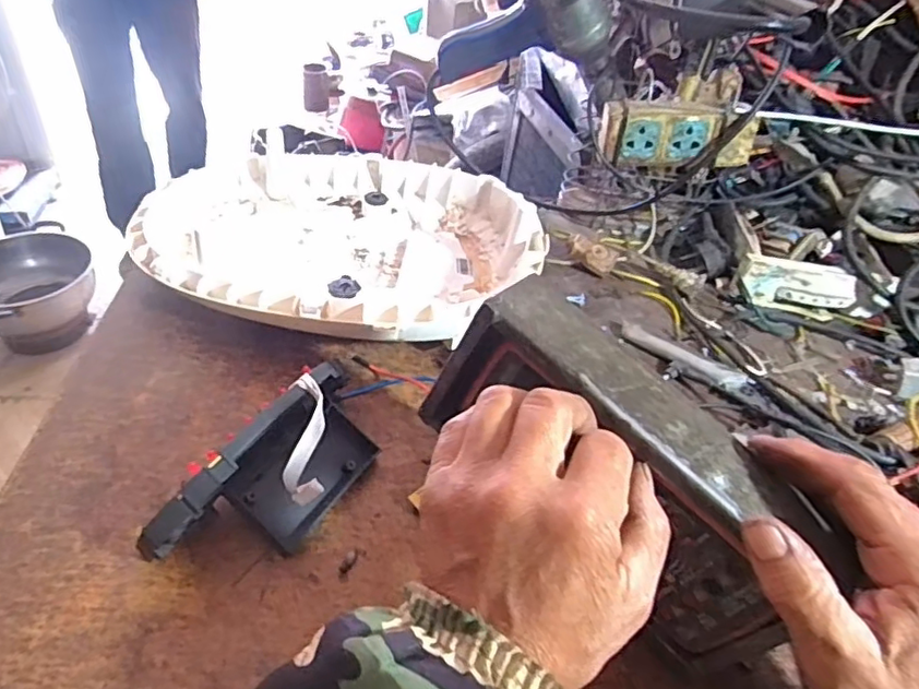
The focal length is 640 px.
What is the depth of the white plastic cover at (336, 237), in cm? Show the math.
Opposite edges: (131, 218), (541, 269)
True size ≈ 39.3 cm
Size in the image = √((541 - 131)² + (269 - 218)²) = 413 px
Distance = focal length × true size / size in the image = 640 × 39.3 / 413 = 60.9 cm
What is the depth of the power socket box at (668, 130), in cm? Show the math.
Opposite edges: (599, 133), (718, 133)
True size ≈ 11.8 cm
Size in the image = 718 - 599 = 119 px
Distance = focal length × true size / size in the image = 640 × 11.8 / 119 = 63.5 cm
